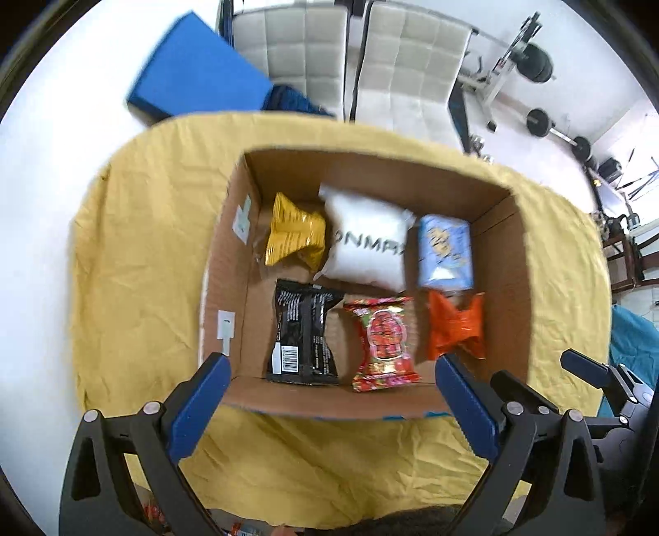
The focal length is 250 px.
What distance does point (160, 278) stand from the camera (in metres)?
0.295

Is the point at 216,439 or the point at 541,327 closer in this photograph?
the point at 216,439

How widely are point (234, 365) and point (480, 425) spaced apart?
0.264 meters

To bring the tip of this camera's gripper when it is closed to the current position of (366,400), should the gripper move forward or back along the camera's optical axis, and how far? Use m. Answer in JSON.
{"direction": "forward", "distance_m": 0.104}

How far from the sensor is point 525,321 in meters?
0.220

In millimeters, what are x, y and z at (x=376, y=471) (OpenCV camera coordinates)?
(62, 258, 266)

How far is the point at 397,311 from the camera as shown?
294 mm

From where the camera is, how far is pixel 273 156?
0.795 feet

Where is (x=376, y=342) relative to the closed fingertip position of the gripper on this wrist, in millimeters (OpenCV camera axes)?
(50, 33, 139)

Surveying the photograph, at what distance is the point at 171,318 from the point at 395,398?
0.960 ft

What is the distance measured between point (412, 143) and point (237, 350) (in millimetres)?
398

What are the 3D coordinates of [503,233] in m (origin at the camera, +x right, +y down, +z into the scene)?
(0.222, -0.060, 0.266)

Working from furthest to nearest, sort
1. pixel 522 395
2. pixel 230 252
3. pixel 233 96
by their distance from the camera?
pixel 233 96 > pixel 230 252 > pixel 522 395

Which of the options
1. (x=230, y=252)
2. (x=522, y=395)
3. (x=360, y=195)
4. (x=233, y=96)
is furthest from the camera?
(x=233, y=96)

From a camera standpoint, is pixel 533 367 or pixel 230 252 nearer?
pixel 230 252

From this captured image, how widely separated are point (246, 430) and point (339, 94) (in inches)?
37.56

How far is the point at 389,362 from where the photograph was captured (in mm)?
266

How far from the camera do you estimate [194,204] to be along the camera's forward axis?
1.054ft

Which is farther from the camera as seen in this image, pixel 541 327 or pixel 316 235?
pixel 541 327

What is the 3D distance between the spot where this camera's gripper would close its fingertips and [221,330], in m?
0.150

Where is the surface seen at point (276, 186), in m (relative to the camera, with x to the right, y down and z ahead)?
(-0.067, -0.116, 0.292)

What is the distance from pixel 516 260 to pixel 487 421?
0.849 ft

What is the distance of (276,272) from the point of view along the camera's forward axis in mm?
309

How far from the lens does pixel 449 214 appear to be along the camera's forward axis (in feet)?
1.044

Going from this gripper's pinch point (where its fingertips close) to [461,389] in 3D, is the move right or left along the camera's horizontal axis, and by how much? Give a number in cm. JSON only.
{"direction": "right", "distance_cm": 5.2}

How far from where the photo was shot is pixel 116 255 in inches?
11.40

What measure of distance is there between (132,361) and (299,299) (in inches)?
10.56
